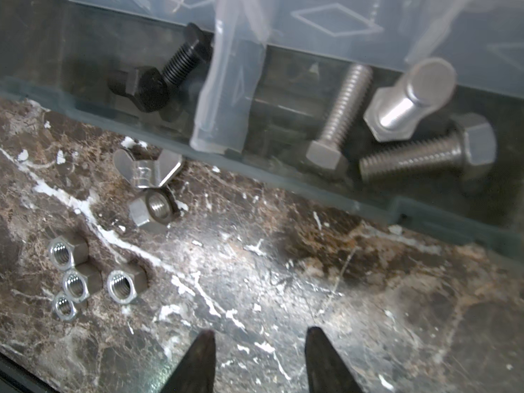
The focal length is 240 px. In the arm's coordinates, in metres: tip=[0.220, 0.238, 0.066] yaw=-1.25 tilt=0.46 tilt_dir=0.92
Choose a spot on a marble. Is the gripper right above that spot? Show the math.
Marble: pixel (289, 289)
Where the gripper would land: (282, 283)
Error right in the image ≈ 0.004 m
Error up in the image ≈ -0.003 m
Image right, in the arm's axes = (cos(yaw), sin(yaw)) = (cos(-1.25), sin(-1.25)) = (0.315, -0.949)
Image up, in the arm's axes = (-sin(yaw), cos(yaw)) = (0.949, 0.315)
Move = error right × image right + error up × image up = 0.004 × (0.315, -0.949) + (-0.003) × (0.949, 0.315) = (-0.002, -0.005) m
Goal = tip + move = (0.220, 0.238) + (-0.002, -0.005) = (0.218, 0.233) m
Length of the move = √((-0.002)² + (-0.005)²) = 0.005 m
Lined up (within 0.02 m)? 0.005 < 0.02, so yes
